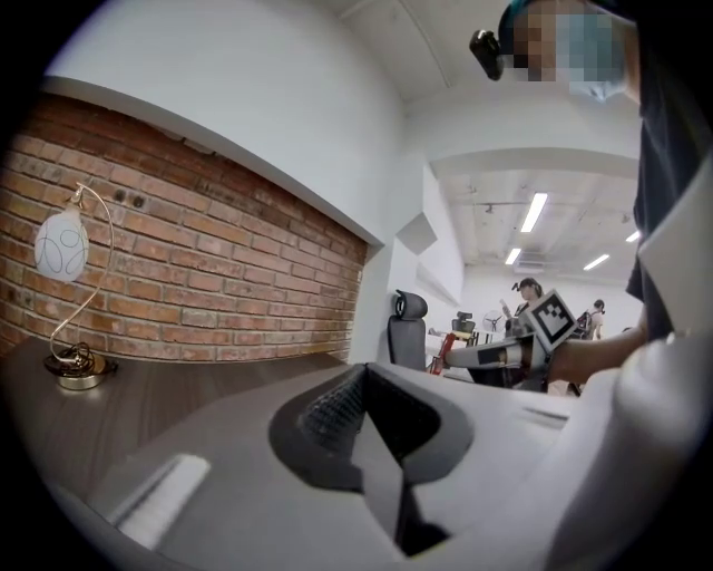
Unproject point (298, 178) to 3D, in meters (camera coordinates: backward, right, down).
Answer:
(-0.514, -0.210, -0.365)

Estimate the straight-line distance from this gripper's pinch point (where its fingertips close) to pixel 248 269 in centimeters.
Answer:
59.4

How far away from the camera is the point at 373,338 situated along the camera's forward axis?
92.1cm

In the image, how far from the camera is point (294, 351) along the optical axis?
70.5cm

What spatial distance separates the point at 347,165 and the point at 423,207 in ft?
1.615

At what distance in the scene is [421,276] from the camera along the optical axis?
74.49 inches

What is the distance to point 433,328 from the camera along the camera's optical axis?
9.383ft

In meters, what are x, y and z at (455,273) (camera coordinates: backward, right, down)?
(-3.259, 2.048, -0.205)

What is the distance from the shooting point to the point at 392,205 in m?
1.000

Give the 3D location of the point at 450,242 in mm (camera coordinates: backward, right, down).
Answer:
(-2797, 1688, -748)

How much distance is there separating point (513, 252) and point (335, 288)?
483.8cm

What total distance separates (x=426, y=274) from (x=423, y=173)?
1.179 m

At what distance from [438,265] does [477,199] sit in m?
1.560

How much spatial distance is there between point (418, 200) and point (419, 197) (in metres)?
0.017

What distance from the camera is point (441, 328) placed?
3379mm

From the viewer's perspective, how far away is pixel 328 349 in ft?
2.852

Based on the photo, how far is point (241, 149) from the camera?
14.17 inches

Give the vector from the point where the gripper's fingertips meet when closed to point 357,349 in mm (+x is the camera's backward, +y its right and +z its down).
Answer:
(-856, -14, 343)

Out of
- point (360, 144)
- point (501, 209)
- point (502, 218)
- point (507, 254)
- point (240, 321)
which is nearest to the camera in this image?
point (240, 321)

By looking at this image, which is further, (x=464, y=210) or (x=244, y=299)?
(x=464, y=210)

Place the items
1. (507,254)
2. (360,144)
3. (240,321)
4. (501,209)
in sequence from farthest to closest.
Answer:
1. (507,254)
2. (501,209)
3. (360,144)
4. (240,321)

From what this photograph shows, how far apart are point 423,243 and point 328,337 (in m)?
0.916

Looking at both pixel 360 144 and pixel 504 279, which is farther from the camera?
pixel 504 279

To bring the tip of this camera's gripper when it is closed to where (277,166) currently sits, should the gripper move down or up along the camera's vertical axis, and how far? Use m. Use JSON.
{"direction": "up", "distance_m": 0.431}

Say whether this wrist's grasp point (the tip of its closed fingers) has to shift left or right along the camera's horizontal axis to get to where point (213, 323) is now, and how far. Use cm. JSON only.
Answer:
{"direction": "left", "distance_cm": 48.6}

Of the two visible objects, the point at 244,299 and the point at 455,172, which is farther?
the point at 455,172

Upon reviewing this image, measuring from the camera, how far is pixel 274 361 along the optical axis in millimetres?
597
